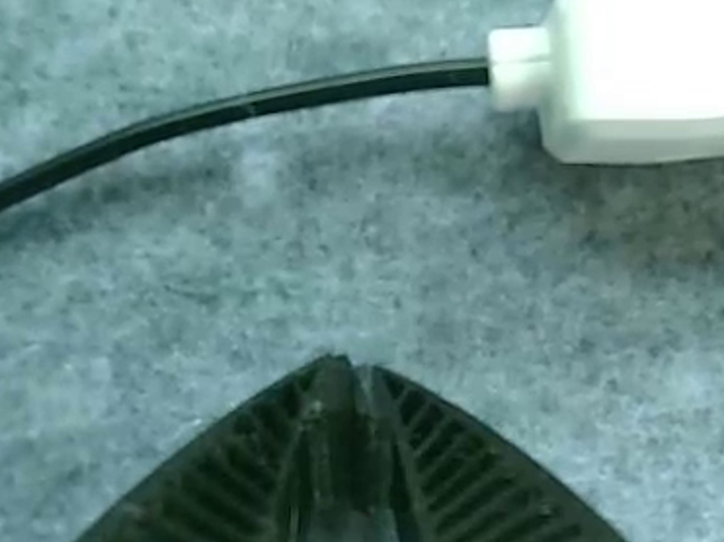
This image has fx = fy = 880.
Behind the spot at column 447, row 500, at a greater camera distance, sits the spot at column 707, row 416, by 2.7 centimeters.
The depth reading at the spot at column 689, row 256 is 12.1 centimeters.
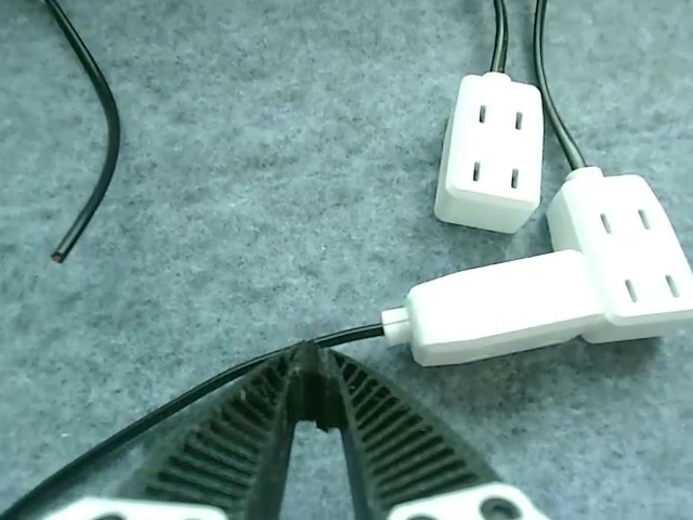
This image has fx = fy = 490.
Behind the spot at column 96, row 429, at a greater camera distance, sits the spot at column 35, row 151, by 3.3 centimeters.
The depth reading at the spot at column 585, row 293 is 12.9 centimeters.
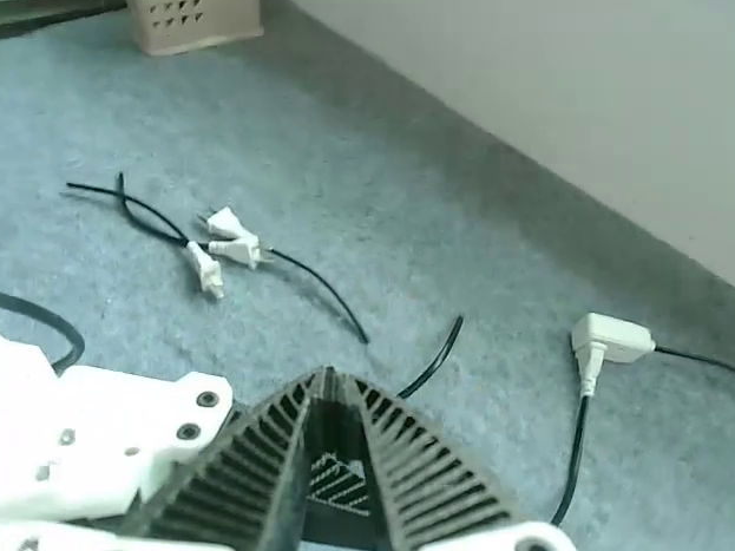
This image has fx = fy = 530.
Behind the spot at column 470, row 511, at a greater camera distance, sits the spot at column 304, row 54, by 54.7 centimeters.
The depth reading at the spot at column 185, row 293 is 40.4 centimeters.
